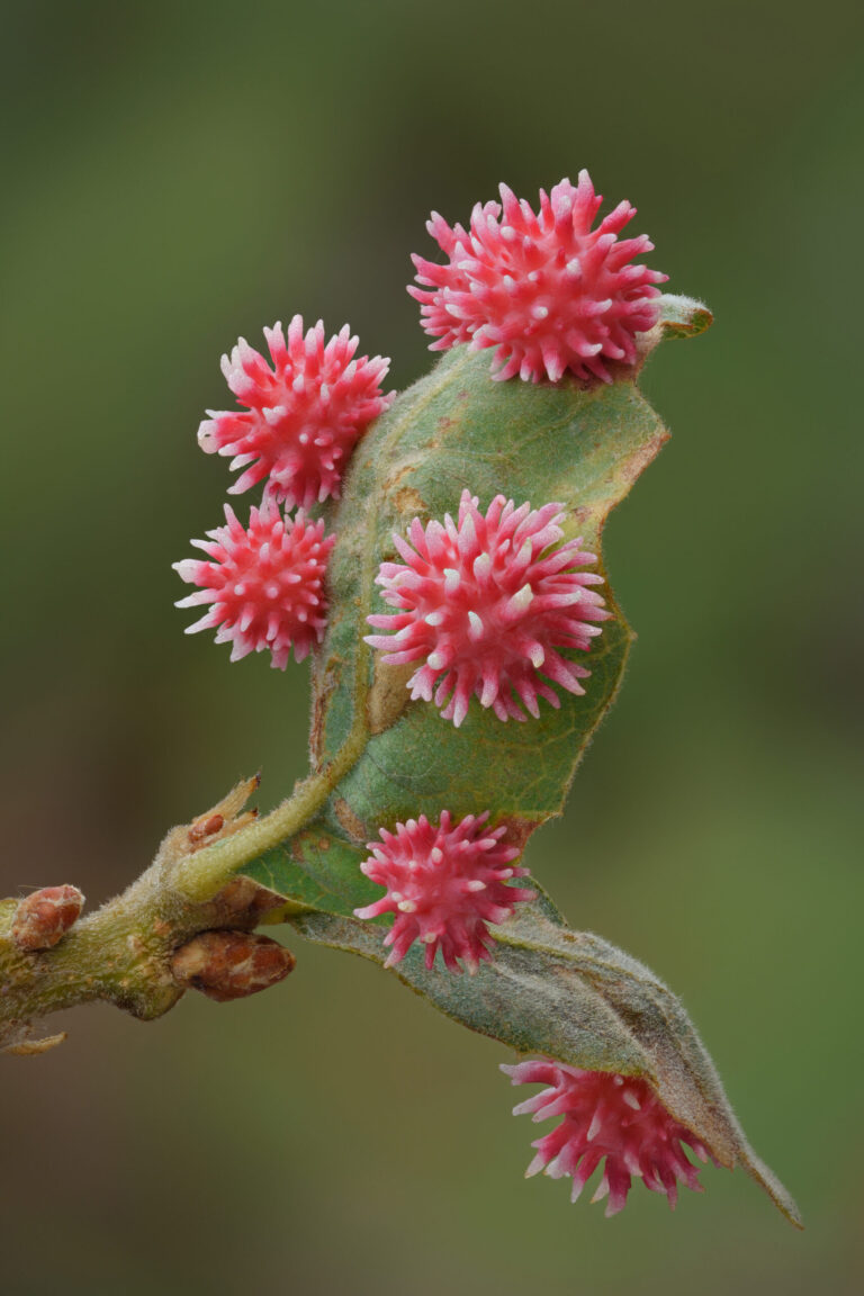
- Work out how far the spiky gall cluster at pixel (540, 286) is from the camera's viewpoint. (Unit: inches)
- 3.3in
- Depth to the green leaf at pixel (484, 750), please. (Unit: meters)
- 0.084m
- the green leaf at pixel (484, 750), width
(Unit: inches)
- 0.5in
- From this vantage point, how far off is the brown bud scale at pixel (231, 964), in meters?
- 0.090m
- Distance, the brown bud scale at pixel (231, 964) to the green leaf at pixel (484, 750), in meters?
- 0.015m
